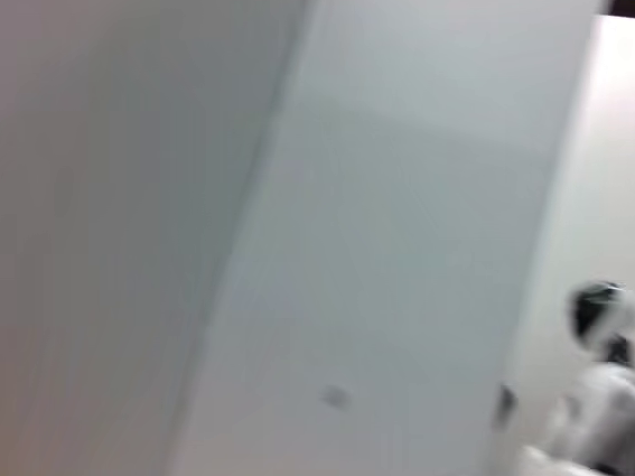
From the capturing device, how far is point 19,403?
23.13 inches

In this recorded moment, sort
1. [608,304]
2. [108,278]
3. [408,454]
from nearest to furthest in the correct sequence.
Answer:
[108,278] < [408,454] < [608,304]

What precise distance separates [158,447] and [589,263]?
2011 mm

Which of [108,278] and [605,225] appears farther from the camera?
[605,225]

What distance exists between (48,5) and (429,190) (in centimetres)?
54.8

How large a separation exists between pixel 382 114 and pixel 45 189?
50.9cm

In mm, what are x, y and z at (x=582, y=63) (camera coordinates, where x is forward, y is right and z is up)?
(906, 344, 227)

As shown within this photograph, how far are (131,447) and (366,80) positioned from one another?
565 mm

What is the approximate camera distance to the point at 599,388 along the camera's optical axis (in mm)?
1919

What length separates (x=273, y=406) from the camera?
91.2 cm

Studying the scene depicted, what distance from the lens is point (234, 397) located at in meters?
0.920

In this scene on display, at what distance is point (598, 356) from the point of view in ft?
6.826

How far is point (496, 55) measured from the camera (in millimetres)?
923

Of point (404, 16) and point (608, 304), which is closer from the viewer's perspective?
point (404, 16)

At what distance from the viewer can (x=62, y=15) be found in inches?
20.59

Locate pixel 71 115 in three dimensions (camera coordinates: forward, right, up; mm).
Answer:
(561, -203, 101)

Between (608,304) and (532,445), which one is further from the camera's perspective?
(532,445)

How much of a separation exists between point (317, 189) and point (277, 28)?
0.728 ft

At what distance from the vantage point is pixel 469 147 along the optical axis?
913 millimetres

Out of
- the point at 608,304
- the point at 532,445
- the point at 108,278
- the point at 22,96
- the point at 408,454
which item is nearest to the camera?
the point at 22,96

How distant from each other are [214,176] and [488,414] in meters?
0.458

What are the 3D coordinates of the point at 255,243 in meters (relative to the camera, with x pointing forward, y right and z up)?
(0.940, -0.085, -0.008)

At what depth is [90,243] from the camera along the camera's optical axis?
62.7cm
